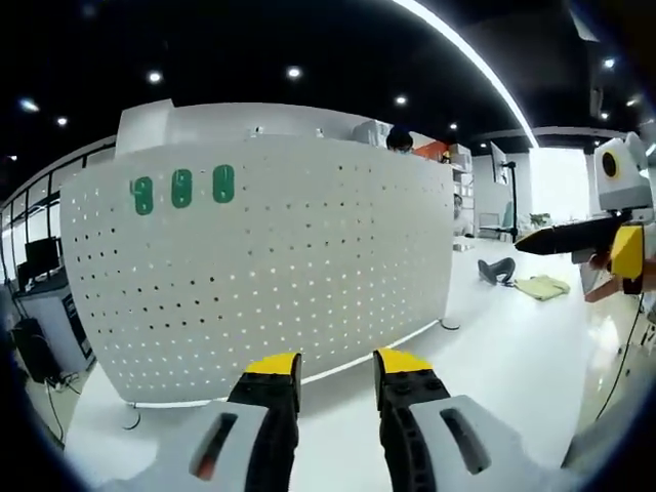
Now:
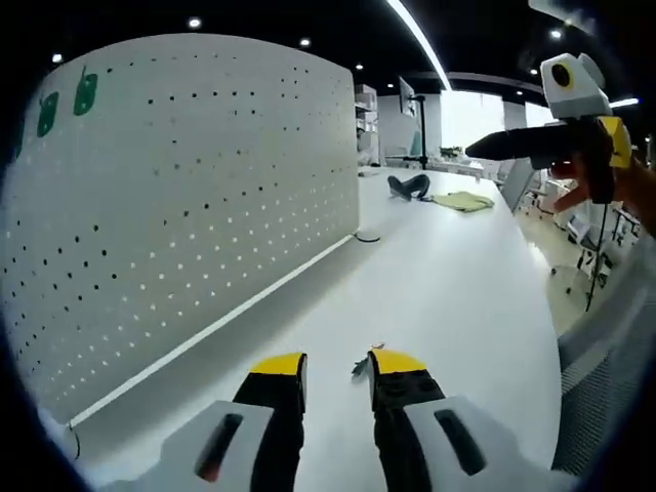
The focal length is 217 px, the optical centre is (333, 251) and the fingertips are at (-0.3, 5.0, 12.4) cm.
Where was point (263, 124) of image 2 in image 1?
[365, 220]
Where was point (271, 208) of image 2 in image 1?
[363, 289]
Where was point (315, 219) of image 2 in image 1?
[401, 300]
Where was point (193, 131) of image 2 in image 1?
[306, 222]
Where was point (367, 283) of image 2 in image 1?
[440, 368]
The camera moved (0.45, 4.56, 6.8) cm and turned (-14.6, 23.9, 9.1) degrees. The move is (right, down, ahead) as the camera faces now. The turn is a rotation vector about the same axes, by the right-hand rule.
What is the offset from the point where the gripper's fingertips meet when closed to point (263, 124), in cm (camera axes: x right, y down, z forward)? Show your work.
Match in image 1: (365, 220)
Lens distortion: too large to triangulate
Depth ~ 23.2 cm
Right of the camera ~ -8.8 cm
Down from the camera ~ -16.1 cm
Offset = (right, down, depth) - fingertips = (-8.8, -16.1, 23.2) - (-0.3, 5.0, 12.4) = (-8.5, -21.1, 10.8) cm
If I closed now, would that point be between the fingertips? no
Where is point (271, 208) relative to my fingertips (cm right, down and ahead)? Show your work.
Match in image 1: (363, 289)
Lens distortion: too large to triangulate
Depth ~ 28.2 cm
Right of the camera ~ -8.4 cm
Down from the camera ~ -5.8 cm
Offset = (right, down, depth) - fingertips = (-8.4, -5.8, 28.2) - (-0.3, 5.0, 12.4) = (-8.1, -10.8, 15.8) cm
If I closed now, would that point be between the fingertips? no
